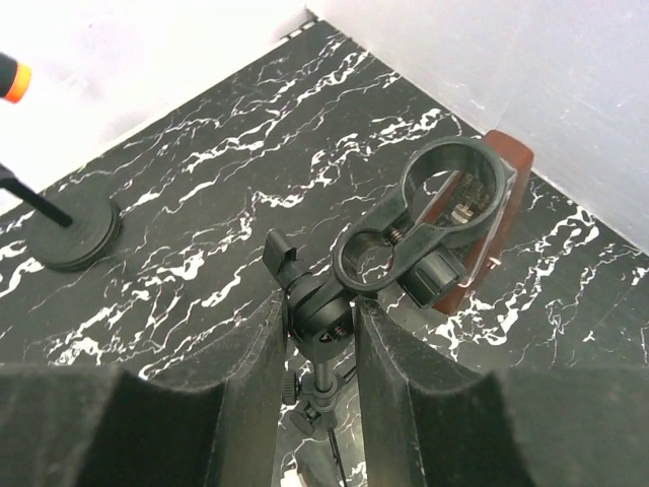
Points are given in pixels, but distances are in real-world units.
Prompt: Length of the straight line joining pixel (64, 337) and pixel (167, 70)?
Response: 40.5 cm.

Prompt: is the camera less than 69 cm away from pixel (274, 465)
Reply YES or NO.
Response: YES.

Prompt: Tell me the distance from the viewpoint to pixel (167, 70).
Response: 60.0 cm.

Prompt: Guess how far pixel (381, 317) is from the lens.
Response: 11.3 cm.

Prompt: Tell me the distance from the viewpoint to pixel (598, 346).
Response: 41.7 cm.

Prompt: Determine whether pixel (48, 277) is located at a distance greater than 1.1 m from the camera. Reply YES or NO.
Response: NO.

